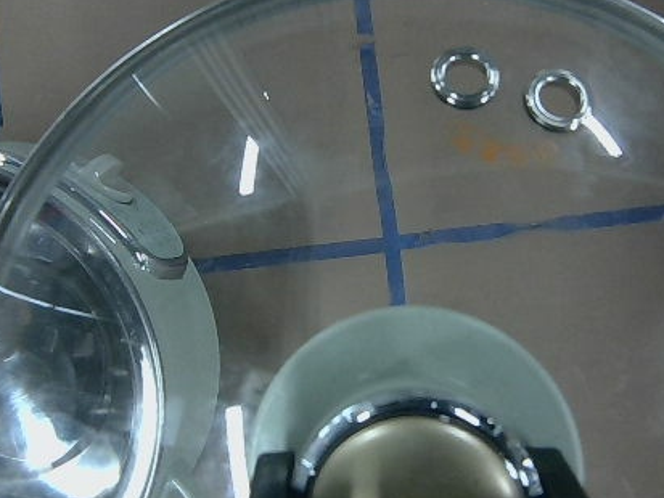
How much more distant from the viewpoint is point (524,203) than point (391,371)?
307 mm
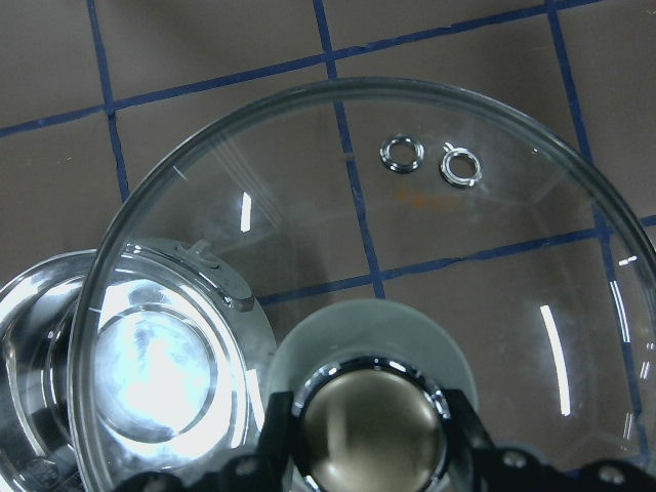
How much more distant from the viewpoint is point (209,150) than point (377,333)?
39 mm
